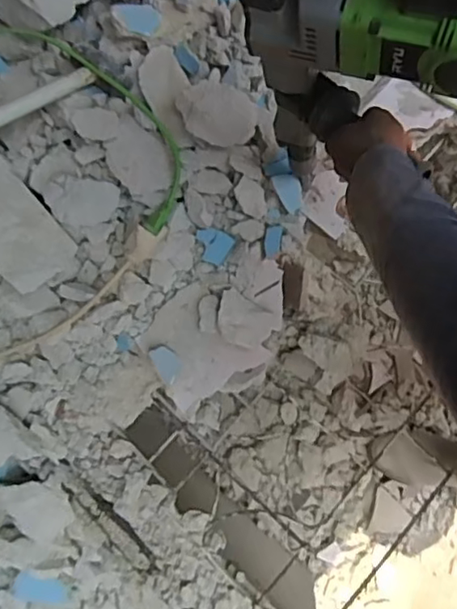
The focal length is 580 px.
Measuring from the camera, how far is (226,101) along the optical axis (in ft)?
2.751

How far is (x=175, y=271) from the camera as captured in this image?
883mm

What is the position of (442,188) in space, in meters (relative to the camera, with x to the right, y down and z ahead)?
(0.560, -0.302, 1.443)

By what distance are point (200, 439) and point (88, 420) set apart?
0.171 meters

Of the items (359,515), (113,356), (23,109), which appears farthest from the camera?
(359,515)

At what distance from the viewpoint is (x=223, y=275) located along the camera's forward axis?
876 millimetres

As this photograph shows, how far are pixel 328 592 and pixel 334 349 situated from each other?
2.530 ft

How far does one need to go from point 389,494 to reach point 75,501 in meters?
0.722

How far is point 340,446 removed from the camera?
4.280ft

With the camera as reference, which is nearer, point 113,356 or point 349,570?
point 113,356

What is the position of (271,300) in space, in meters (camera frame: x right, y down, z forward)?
(0.066, -0.009, 0.876)

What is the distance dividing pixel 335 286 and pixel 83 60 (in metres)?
0.520

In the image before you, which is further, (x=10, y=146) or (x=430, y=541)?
(x=430, y=541)

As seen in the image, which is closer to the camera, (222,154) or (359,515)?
(222,154)

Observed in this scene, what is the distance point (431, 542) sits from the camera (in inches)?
55.36

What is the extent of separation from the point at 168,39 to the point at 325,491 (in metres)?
0.992

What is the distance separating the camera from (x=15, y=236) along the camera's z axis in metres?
0.838

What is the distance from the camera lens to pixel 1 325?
0.931m

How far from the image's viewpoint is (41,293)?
2.929 feet

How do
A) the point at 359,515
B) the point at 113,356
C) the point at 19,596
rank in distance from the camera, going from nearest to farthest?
the point at 113,356
the point at 19,596
the point at 359,515

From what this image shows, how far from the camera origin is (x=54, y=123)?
0.919 m

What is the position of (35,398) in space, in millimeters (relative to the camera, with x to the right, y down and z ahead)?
(-282, 133, 915)

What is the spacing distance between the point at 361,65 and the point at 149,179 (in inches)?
16.98
